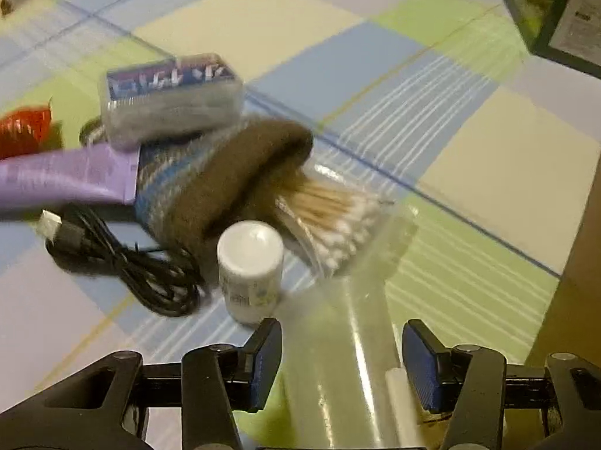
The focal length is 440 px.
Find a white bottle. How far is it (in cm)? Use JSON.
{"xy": [248, 270], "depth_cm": 16.4}
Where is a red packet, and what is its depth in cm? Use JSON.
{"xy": [14, 130], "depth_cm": 21.3}
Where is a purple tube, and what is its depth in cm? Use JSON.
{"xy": [49, 177], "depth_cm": 19.9}
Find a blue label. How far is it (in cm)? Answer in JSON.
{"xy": [172, 76], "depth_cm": 23.1}
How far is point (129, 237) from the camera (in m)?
0.215
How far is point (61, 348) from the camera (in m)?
0.171
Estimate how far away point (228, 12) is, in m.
0.374
